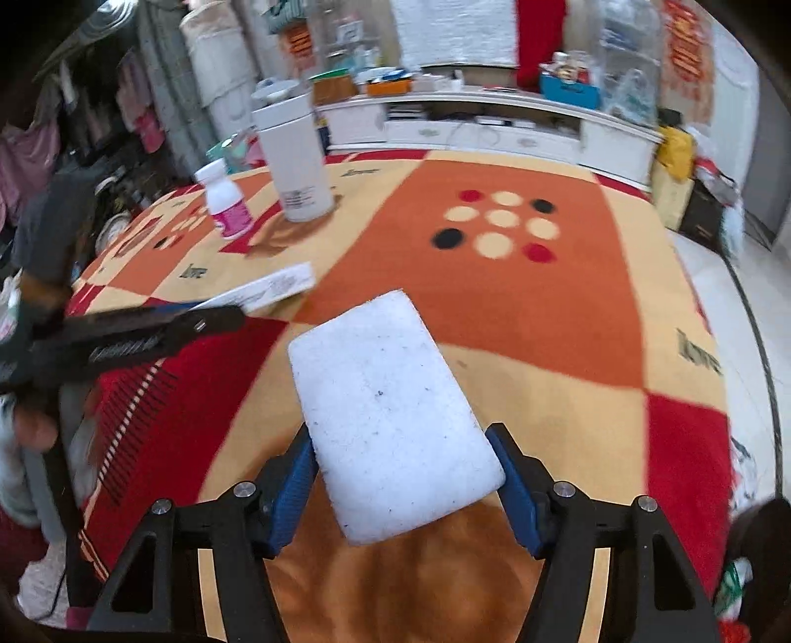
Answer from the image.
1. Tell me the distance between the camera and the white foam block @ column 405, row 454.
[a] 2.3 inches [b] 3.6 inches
[b] 3.6 inches
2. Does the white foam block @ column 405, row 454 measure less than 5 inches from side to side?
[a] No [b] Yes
[b] Yes
